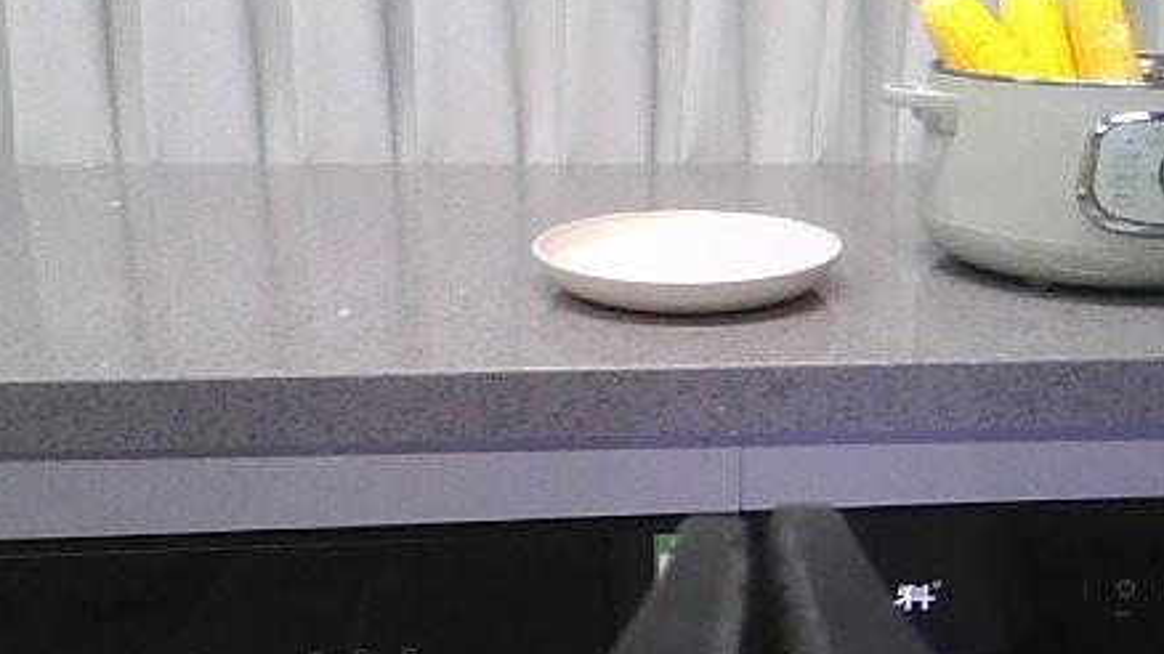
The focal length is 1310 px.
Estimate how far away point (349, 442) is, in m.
0.67
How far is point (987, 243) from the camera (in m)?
0.82
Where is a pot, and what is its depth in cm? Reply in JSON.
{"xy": [1130, 184], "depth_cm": 77.1}
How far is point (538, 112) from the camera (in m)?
1.28
